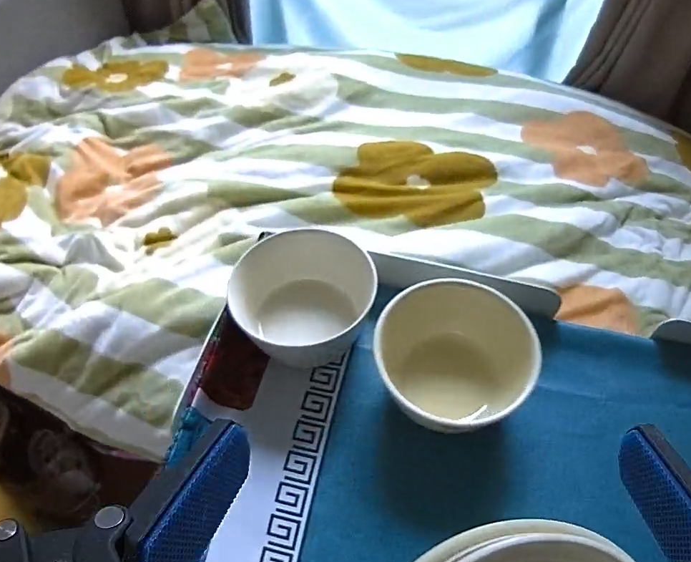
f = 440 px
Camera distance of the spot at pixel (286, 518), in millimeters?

~262 millimeters.

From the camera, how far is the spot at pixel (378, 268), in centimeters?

~36.8 centimeters.

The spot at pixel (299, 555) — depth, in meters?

~0.246 meters.

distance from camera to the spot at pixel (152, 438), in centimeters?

~53.9 centimeters.

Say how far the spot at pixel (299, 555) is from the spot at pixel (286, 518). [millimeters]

~27 millimeters.

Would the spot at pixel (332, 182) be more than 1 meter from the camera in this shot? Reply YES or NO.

NO.

